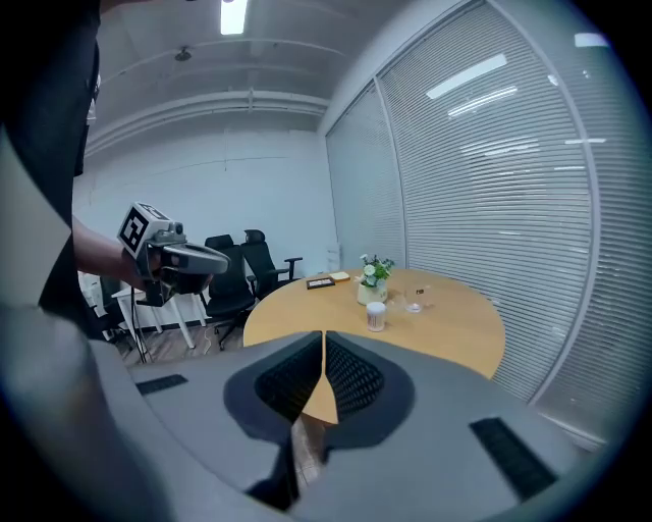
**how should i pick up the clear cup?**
gently by its sides, keeping it upright

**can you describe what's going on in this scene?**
it's a room with white walls and a large window or glass partition with blinds, seen past a gripper's grey jaws. a round wooden table holds a potted plant with white flowers, a clear cup, a white cylindrical container and a few small flat items. someone's arm with a device bearing a black and white marker is on the left, and black office chairs sit in the back.

**does the camera sit more than 0.2 m from the container seen at 377,316**
Yes.

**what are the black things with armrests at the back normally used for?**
they're office chairs, used for sitting at a desk or table.

